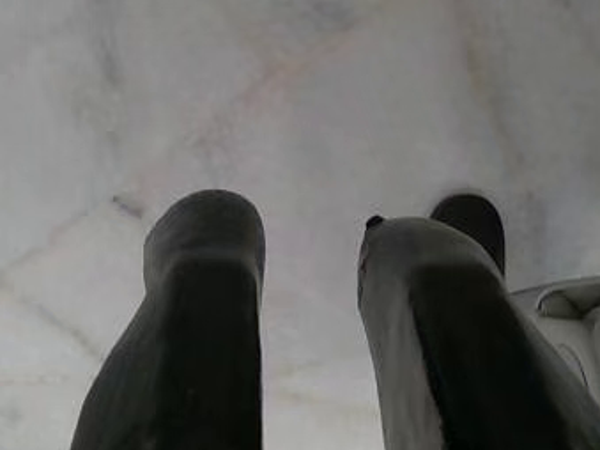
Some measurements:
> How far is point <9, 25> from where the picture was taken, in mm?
Approx. 672 mm
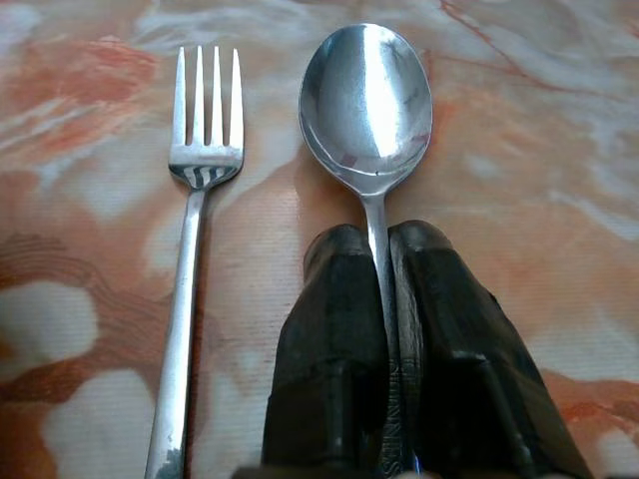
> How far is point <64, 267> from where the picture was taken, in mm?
Approx. 107 mm
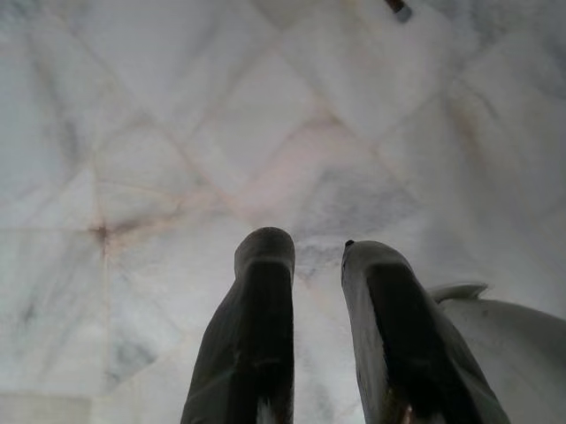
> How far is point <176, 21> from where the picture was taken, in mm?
Approx. 770 mm
